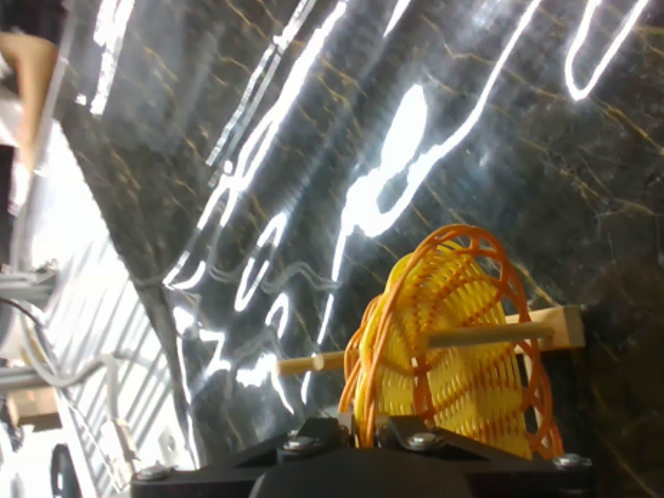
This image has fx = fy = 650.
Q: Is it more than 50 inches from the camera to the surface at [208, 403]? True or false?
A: False.
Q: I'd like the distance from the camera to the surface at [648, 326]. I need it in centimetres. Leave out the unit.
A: 31.5
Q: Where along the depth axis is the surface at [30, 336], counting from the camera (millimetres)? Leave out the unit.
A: 1094
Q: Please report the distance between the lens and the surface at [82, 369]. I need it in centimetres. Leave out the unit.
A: 91.6
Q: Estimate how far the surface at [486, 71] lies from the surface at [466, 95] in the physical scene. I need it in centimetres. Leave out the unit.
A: 2.0
